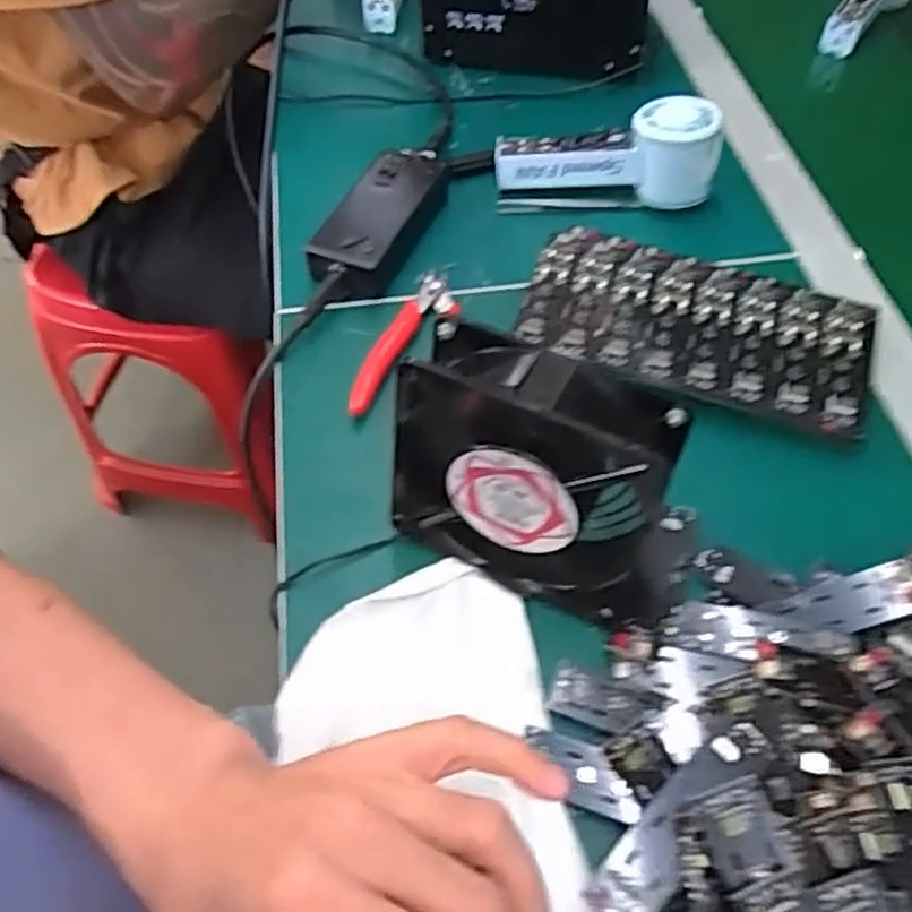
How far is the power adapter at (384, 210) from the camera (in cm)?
54.0
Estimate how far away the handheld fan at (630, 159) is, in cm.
55.3
